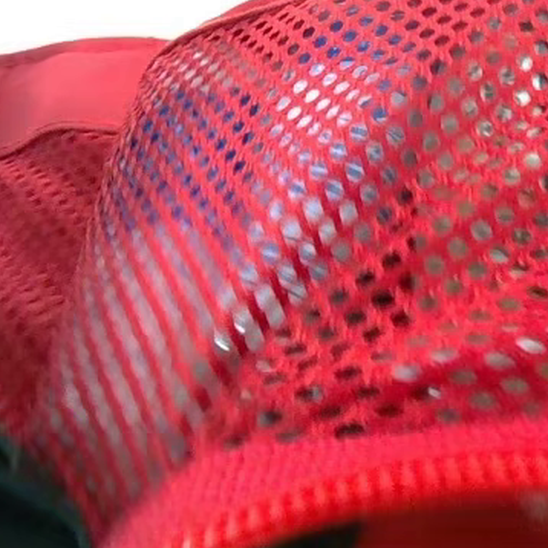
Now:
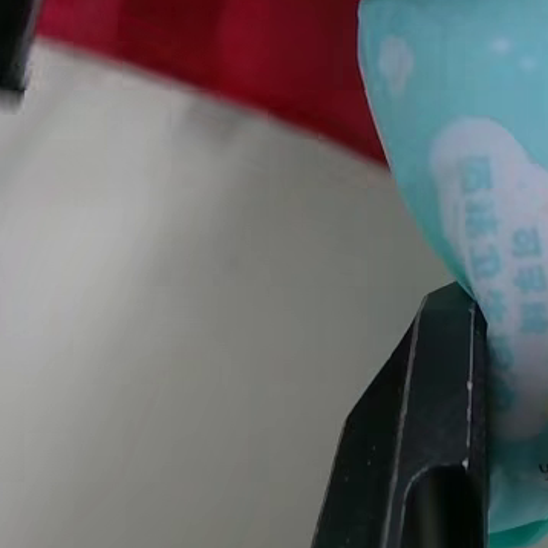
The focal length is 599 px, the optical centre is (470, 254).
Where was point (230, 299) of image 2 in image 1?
out of view
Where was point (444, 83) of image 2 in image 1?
out of view
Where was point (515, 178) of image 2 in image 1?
out of view
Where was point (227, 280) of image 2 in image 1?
out of view
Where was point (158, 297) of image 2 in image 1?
out of view
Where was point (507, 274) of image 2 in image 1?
out of view
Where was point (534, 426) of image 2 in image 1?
out of view
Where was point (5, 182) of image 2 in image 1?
out of view
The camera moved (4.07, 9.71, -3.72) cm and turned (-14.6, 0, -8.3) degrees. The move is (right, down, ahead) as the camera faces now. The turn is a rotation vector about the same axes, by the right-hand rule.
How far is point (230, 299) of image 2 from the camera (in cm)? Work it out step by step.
Match in image 1: out of view, so can't triangulate
Depth by eye ≈ 11.9 cm
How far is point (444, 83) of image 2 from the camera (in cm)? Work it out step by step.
Match in image 1: out of view, so can't triangulate
Depth by eye ≈ 7.3 cm
